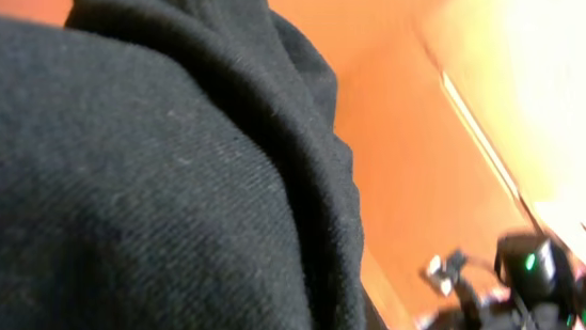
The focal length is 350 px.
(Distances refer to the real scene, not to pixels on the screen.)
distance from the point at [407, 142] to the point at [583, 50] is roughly 40.0 cm
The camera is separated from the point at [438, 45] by 75.4 cm.
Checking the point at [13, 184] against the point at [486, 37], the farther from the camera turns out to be the point at [486, 37].
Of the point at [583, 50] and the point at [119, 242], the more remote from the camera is the point at [583, 50].
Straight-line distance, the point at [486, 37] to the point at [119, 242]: 85.6 cm.
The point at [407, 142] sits 83.7 cm from the camera.
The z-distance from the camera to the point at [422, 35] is 75.7 cm.
